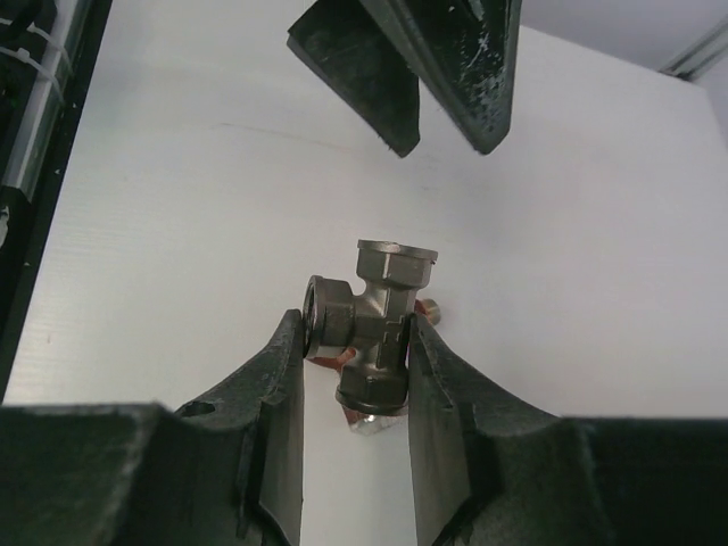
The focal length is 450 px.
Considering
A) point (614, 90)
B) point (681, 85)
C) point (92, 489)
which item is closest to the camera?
point (92, 489)

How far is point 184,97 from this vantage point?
33.5cm

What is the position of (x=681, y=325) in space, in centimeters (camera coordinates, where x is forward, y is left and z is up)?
(42.4, -30.3, -5.1)

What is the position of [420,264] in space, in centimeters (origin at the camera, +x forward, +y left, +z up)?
(13.6, -1.6, 0.2)

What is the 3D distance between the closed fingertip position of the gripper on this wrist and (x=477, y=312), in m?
0.223

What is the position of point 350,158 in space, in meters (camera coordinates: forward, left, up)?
(0.365, 0.014, 0.093)

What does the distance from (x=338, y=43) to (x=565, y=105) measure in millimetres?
369

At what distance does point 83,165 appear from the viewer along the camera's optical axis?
293 millimetres

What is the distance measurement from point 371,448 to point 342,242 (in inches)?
5.77

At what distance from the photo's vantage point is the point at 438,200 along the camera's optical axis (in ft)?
1.245

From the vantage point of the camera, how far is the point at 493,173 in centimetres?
41.1

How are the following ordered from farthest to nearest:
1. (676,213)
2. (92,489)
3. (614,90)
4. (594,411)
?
1. (614,90)
2. (676,213)
3. (594,411)
4. (92,489)

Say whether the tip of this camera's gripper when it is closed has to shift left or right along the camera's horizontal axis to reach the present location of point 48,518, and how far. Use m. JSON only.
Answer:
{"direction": "left", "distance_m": 0.020}

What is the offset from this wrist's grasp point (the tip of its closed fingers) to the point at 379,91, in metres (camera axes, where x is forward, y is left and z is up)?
(0.065, -0.008, 0.105)

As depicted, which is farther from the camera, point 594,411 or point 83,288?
point 594,411

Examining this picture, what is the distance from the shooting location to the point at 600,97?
510mm

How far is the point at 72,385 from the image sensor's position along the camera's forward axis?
0.817ft

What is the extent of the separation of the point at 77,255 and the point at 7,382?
80 mm

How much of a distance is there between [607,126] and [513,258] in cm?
23.8

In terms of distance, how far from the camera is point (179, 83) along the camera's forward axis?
0.337 m

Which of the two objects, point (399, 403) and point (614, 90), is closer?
point (399, 403)

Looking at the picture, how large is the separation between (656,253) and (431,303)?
277 millimetres

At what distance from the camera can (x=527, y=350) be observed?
0.356 m

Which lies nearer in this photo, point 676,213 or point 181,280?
point 181,280

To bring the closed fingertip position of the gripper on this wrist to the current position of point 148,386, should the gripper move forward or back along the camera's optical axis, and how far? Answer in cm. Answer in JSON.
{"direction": "forward", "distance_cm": 11.2}

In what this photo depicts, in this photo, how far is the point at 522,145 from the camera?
1.438ft

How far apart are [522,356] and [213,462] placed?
1.141 feet
